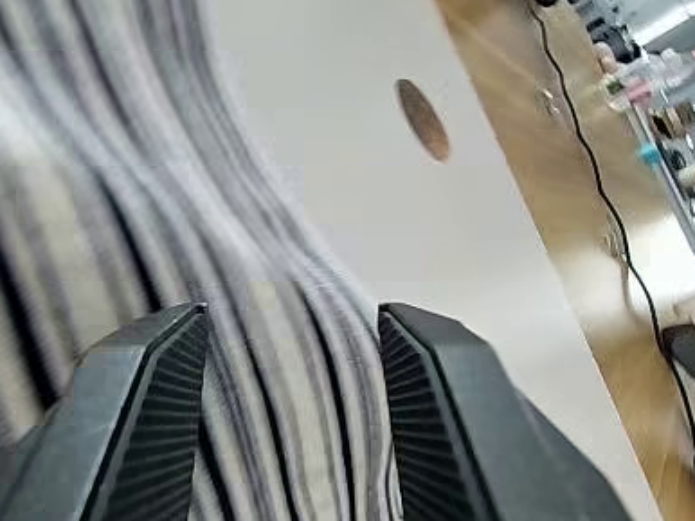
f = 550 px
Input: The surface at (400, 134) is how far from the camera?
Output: Close to 26.7 centimeters.
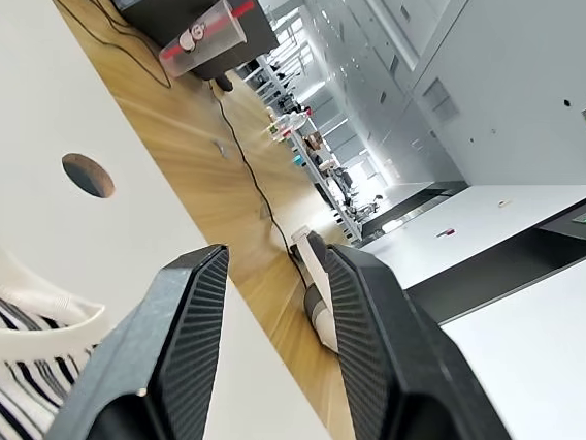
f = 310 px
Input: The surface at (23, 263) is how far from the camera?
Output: Close to 18.4 centimeters.
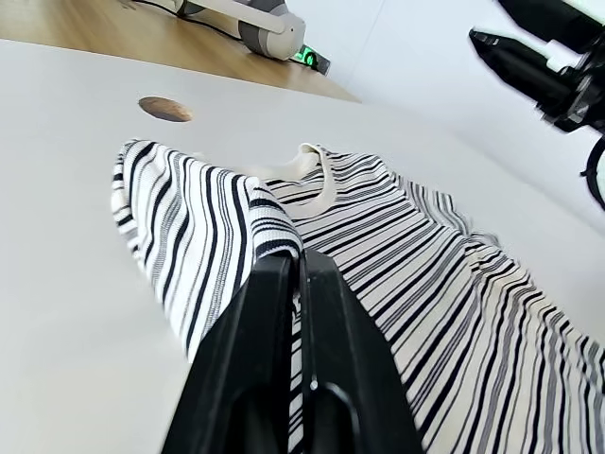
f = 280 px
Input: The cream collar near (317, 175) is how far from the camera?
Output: Close to 29.1 centimeters.
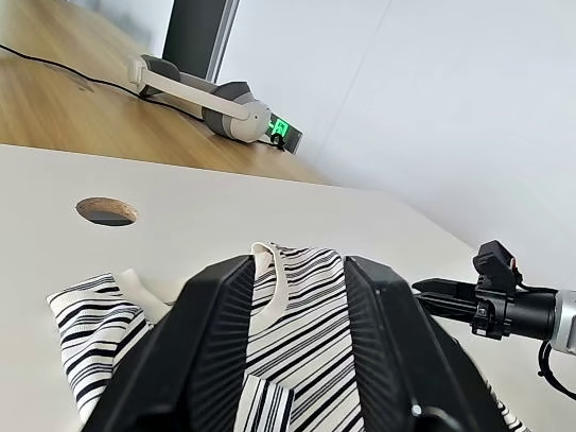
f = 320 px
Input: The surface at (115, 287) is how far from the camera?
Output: Close to 21.7 centimeters.
